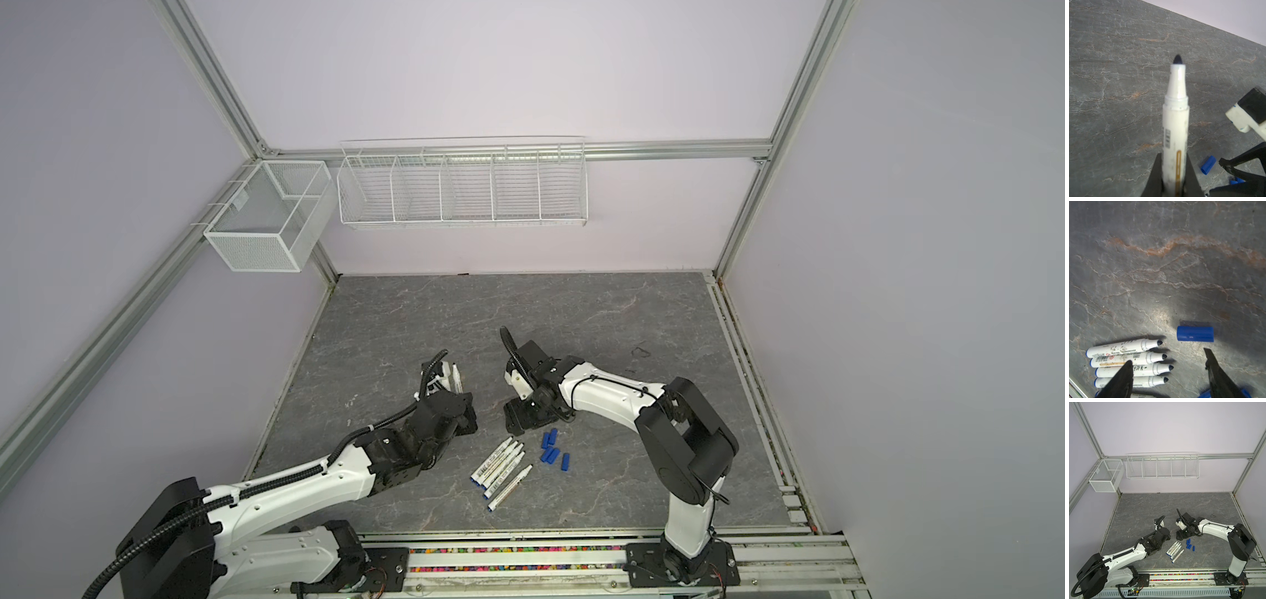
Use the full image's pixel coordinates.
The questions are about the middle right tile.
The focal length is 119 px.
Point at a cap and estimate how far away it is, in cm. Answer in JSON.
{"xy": [1195, 333], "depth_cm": 11.2}
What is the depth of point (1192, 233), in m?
0.107
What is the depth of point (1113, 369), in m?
0.163
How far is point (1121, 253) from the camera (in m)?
0.136
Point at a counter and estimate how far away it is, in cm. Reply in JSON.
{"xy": [1164, 261], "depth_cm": 12.0}
